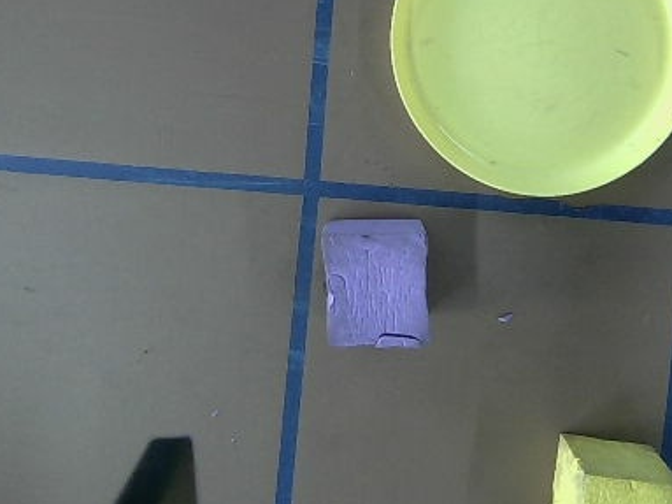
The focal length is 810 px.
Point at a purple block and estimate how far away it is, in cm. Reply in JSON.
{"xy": [376, 283], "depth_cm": 46.9}
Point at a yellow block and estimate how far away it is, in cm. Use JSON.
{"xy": [614, 501], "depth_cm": 45.0}
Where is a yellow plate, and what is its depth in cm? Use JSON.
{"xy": [548, 43], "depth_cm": 49.9}
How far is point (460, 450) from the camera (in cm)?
51.0
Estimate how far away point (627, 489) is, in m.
0.450
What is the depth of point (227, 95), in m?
0.500
